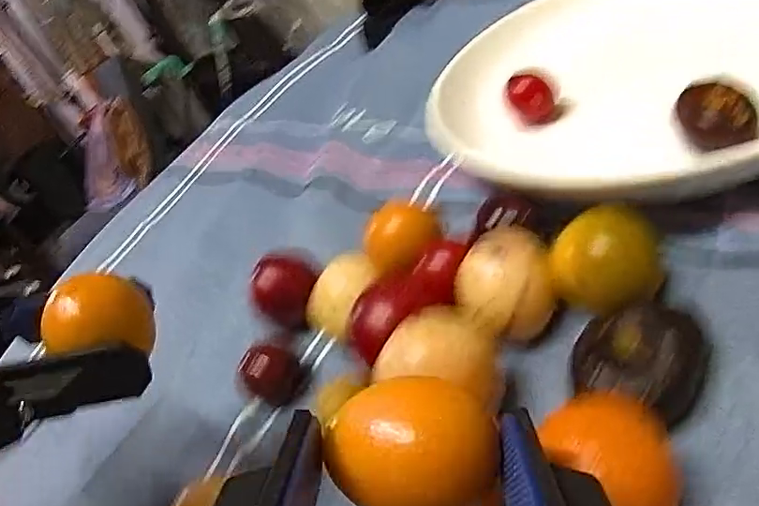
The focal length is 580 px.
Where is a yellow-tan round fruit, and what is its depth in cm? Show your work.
Position in the image: (502, 287)
Edges: (464, 256), (555, 306)
Size in pixels = sqrt((555 - 464)^2 + (306 - 256)^2) = 104 px
Real size ≈ 3.8 cm
Distance = focal length * real size / size in pixels = 580 * 3.8 / 104 = 21.2 cm
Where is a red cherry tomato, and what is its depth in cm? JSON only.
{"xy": [528, 92], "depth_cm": 29.5}
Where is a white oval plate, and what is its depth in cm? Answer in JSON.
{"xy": [621, 41], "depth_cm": 34.1}
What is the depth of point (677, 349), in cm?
16.1
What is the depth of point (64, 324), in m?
0.152
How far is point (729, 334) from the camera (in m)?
0.174
